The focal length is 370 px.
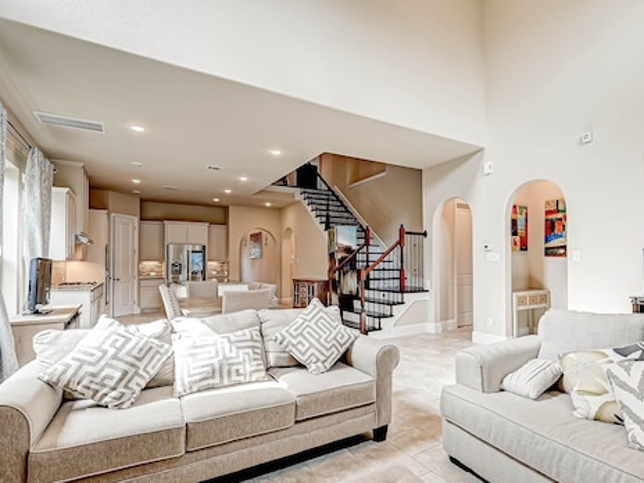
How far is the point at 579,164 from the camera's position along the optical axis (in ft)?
13.7

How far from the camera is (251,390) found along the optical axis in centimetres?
220

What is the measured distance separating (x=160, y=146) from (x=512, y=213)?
5.40 metres

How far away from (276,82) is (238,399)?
9.74 feet

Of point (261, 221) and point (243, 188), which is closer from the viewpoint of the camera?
point (243, 188)

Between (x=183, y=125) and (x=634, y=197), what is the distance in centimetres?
513

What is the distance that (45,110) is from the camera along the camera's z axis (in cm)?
440

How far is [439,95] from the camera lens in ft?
16.2

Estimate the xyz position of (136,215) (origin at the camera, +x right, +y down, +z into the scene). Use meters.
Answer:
(-4.29, -0.57, 9.49)

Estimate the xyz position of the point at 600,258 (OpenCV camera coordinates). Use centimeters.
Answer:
(321, 20, 391)

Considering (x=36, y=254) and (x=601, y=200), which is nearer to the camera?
(x=601, y=200)

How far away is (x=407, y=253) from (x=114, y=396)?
18.0ft

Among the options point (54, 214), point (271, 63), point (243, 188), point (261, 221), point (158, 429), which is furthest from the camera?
point (261, 221)

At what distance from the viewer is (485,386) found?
204 cm

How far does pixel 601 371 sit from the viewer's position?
1720mm

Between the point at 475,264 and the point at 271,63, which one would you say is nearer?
the point at 271,63

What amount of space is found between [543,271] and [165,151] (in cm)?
621

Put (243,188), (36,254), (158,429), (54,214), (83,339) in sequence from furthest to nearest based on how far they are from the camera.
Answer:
1. (243,188)
2. (54,214)
3. (36,254)
4. (83,339)
5. (158,429)

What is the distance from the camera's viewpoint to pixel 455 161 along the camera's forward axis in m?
5.89

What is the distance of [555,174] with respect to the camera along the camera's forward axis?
14.5 ft

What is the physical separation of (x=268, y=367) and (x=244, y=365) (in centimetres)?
30

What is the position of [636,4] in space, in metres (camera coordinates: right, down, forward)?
(3.36, -2.52, 3.72)

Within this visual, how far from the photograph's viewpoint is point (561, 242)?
5.55 m
